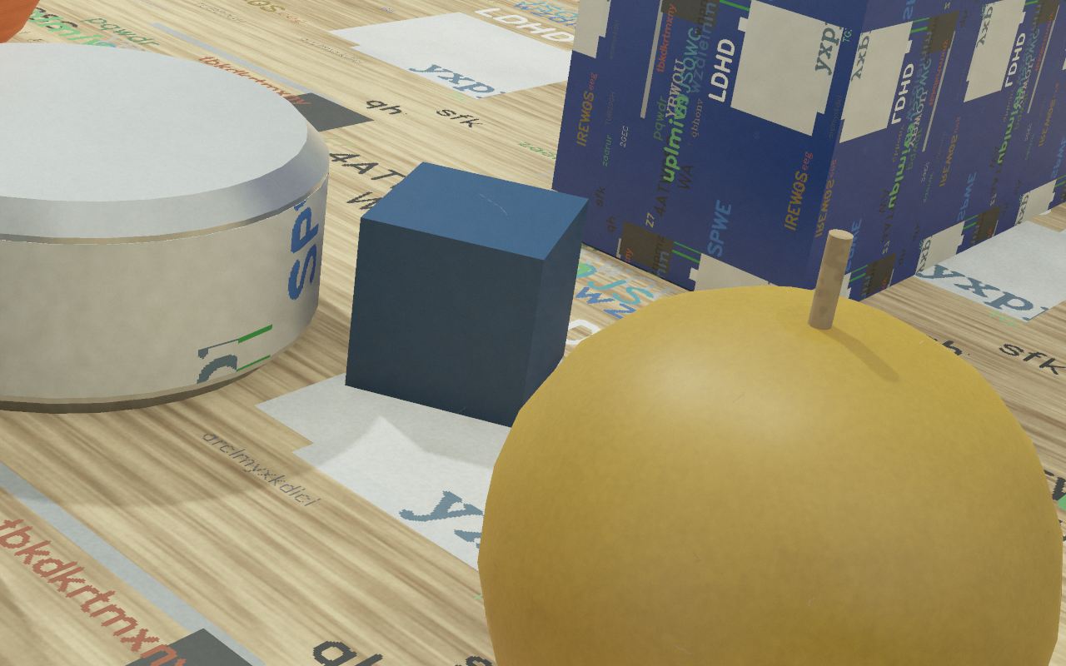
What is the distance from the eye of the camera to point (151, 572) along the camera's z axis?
20.4 cm

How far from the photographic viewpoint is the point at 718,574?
0.469 feet

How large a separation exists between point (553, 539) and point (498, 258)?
0.308ft

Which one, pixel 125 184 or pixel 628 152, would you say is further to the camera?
pixel 628 152

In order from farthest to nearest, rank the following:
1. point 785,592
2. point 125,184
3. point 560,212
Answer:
point 560,212
point 125,184
point 785,592

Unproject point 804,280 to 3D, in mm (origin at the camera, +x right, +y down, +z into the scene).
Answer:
(51, -10, 293)

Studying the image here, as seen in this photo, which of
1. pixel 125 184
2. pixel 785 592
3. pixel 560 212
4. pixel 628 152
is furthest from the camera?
pixel 628 152

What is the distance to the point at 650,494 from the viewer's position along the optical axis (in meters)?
0.147

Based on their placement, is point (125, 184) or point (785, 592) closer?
point (785, 592)

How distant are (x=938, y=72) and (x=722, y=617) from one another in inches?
7.42

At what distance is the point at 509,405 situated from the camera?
0.250 meters

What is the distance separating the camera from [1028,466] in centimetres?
15.8

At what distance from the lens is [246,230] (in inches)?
9.27

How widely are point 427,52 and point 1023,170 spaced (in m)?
0.169

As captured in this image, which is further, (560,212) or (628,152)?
(628,152)

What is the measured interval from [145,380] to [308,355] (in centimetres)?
3.7

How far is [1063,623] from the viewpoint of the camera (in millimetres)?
222

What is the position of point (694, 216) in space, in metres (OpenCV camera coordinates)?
(0.032, -0.023, 0.305)

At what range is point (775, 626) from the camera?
0.142m

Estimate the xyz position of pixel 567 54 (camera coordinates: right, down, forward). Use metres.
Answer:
(0.010, -0.082, 0.457)

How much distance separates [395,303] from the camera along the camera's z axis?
0.815 ft

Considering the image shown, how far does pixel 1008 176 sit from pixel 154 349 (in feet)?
0.687

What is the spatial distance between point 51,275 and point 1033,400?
176 millimetres
